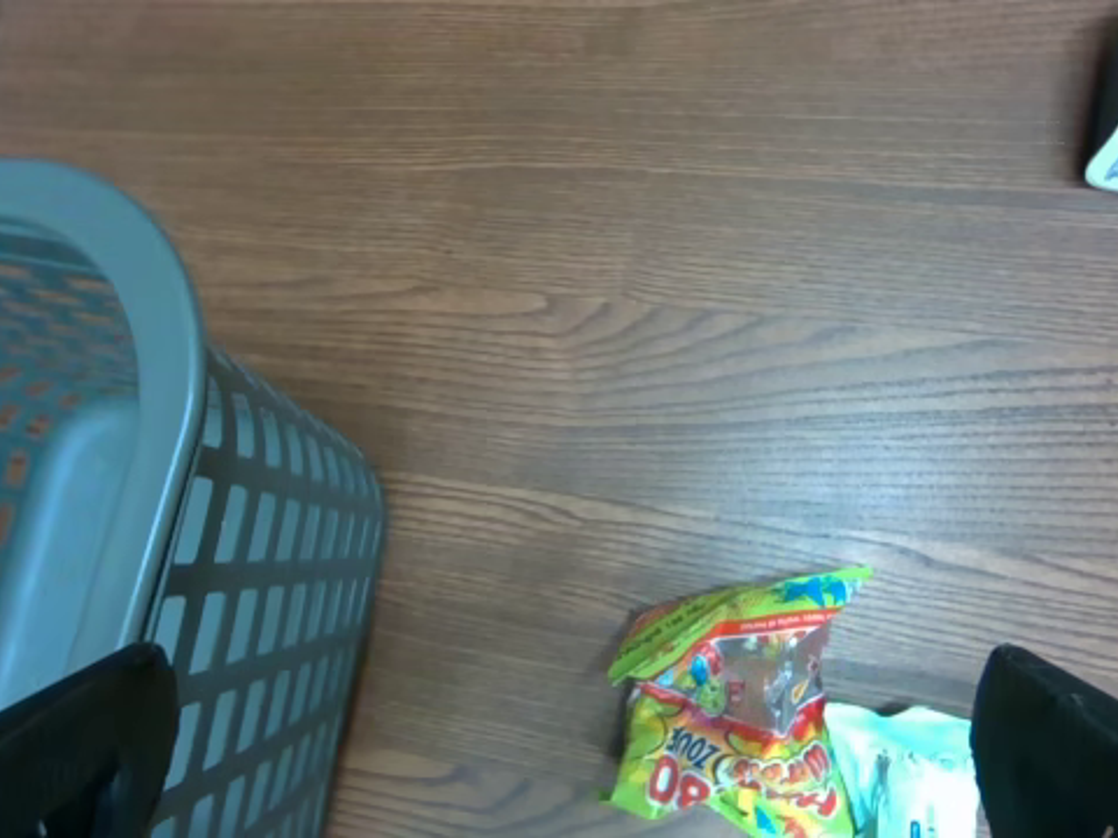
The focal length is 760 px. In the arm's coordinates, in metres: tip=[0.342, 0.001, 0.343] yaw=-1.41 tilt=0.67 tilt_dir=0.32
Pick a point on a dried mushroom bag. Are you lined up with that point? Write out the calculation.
Dried mushroom bag: at (718, 655)
Going straight down, the gripper lands at: (636, 604)
Error right in the image ≈ 0.044 m
Error up in the image ≈ -0.023 m
Image right, in the arm's axes = (cos(yaw), sin(yaw)) = (cos(-1.41), sin(-1.41)) = (0.160, -0.987)
Image up, in the arm's axes = (-sin(yaw), cos(yaw)) = (0.987, 0.160)
Move = error right · image right + error up · image up = 0.044 · (0.160, -0.987) + (-0.023) · (0.987, 0.160) = (-0.016, -0.047) m
New position = tip + move = (0.342, 0.001) + (-0.016, -0.047) = (0.326, -0.046) m
Distance to move = √((-0.016)² + (-0.047)²) = 0.050 m
Lined up (within 0.02 m)? 0.050 ≥ 0.02, so no
